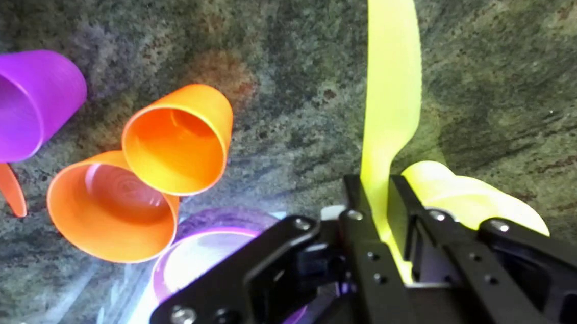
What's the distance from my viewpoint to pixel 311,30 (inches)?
I'd estimate 12.4in.

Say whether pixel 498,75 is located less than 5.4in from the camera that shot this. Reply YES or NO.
NO

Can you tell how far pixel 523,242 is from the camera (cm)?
10.8cm or so.

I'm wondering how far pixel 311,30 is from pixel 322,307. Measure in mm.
Best guess: 339mm.

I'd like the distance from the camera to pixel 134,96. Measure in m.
Pixel 134,96 sits about 0.353m away.

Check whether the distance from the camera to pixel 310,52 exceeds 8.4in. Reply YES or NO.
YES

